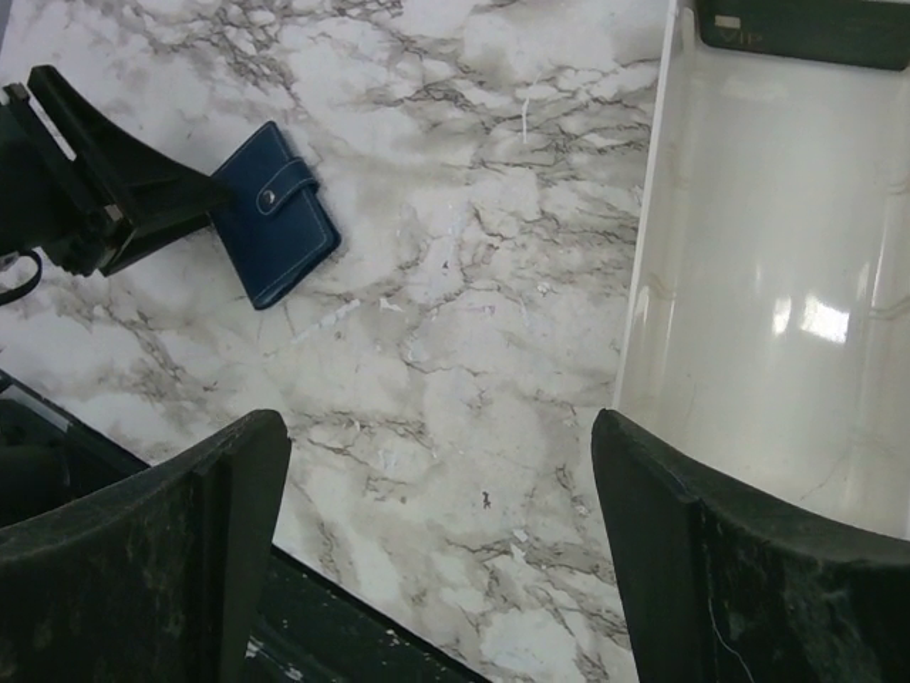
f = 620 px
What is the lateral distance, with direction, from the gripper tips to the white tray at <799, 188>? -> right 0.164 meters
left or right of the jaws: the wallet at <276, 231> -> left
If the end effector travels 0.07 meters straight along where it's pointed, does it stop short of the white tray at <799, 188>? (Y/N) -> Y
